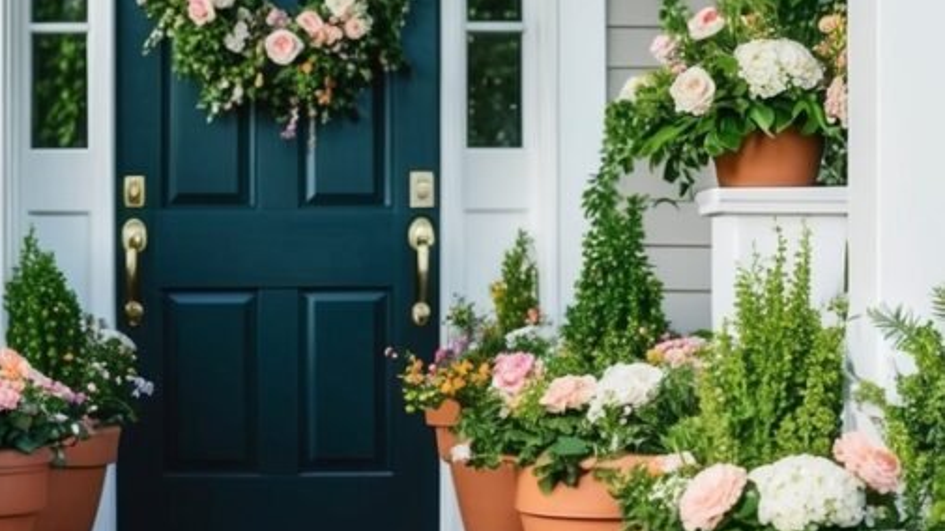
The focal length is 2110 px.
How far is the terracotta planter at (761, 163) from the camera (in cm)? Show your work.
Endpoints: (714, 162), (821, 161)
Real size ≈ 20.8 cm
Apparent size = √((821 - 714)² + (162 - 161)²) = 107 px
Depth = focal length · real size / apparent size = 2110 · 20.8 / 107 = 410.2 cm
